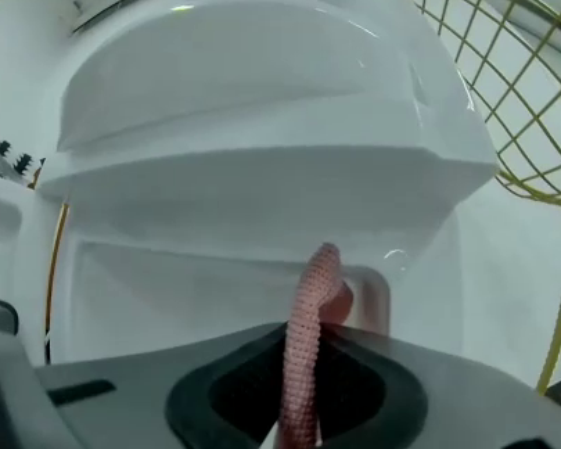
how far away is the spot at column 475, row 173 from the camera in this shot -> about 5.5cm
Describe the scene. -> A gripper with dark tips is at the bottom of the view, with a long pink textured item at its centre. Behind it is a smooth, pale, glossy structure with a recessed area. A yellowish wire mesh is at the upper right.
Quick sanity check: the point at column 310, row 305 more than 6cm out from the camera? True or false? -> true
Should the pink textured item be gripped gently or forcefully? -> Gently
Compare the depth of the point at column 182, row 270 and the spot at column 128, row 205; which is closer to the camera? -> the spot at column 128, row 205
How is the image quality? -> The image is a little soft, with a cool tint and some glare on the shiny surfaces.
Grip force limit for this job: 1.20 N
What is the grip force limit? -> 1.20 N
